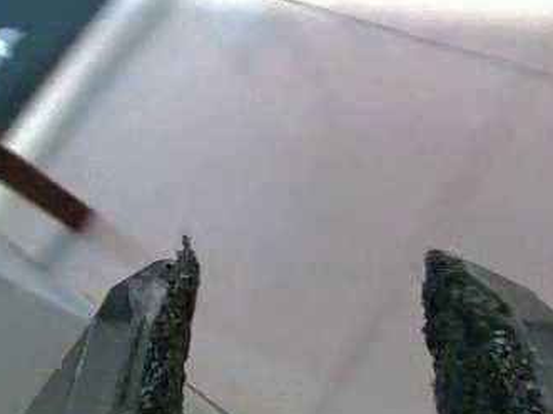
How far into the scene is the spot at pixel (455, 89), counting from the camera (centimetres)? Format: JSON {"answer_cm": 94.5}
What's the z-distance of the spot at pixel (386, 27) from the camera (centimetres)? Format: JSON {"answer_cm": 104.6}
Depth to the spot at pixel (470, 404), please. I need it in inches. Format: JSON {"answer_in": 3.6}
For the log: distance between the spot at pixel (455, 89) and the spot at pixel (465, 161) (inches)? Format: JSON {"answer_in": 4.8}
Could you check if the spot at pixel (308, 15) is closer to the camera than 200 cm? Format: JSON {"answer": true}
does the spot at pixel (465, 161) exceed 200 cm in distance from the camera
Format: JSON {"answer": false}
